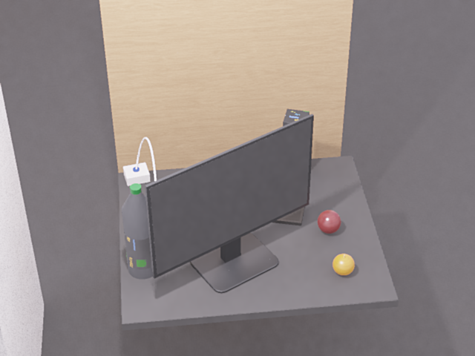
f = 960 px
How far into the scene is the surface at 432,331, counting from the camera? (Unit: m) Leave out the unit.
3.39
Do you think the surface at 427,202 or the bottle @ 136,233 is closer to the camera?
bottle @ 136,233
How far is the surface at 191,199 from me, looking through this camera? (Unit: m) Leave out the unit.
2.54
